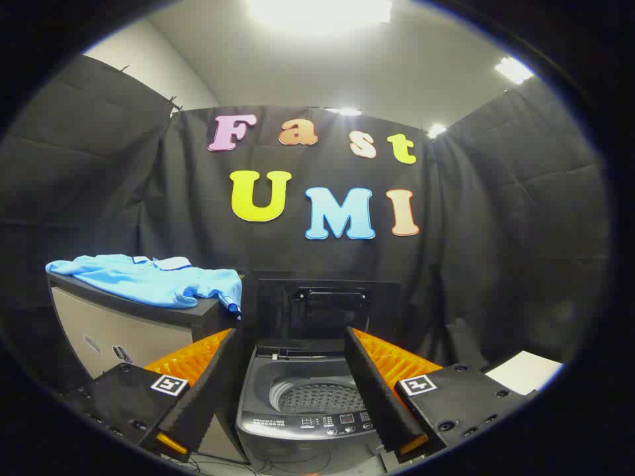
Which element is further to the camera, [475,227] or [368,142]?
[368,142]

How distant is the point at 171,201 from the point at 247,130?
654 mm

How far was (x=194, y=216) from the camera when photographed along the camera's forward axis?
0.947 meters

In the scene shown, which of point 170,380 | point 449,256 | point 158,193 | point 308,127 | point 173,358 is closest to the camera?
point 170,380

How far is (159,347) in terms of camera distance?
0.668ft

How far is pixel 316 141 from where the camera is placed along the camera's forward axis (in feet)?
3.826

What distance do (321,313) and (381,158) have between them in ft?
3.653

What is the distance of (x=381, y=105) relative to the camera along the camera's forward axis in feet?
7.142

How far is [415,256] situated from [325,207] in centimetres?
58.8

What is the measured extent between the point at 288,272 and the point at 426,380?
3.227ft

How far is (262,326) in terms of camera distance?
1.558ft

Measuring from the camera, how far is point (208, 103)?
188.3 centimetres

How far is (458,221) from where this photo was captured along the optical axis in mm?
1017

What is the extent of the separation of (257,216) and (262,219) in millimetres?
28

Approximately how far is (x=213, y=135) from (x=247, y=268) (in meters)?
0.913

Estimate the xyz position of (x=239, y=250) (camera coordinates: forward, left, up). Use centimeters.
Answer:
(100.2, 37.6, -7.0)

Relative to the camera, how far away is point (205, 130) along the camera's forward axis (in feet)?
3.362

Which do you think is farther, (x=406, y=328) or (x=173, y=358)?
(x=406, y=328)

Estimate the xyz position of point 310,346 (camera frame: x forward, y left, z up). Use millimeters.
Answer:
(482, 12, -313)

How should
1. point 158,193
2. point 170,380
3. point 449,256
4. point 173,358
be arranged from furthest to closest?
point 449,256, point 158,193, point 173,358, point 170,380

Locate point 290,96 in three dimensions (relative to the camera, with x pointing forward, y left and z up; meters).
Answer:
(2.194, 0.282, 2.082)

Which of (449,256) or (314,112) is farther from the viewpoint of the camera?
(314,112)

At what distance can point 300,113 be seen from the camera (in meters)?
1.199
